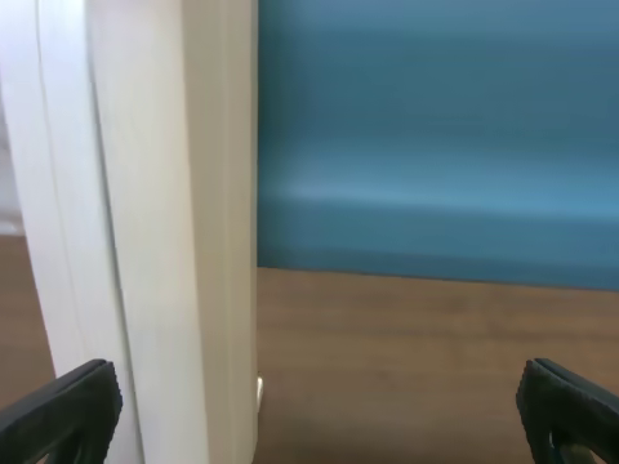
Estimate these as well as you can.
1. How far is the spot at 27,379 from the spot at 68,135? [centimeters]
31.7 centimeters or so.
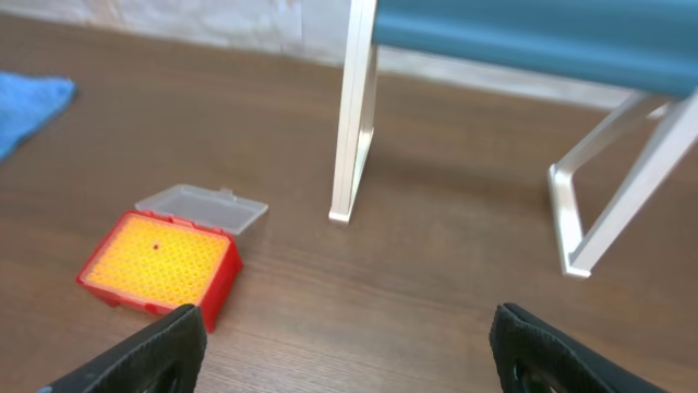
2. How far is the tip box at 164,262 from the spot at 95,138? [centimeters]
29.7 centimeters or so.
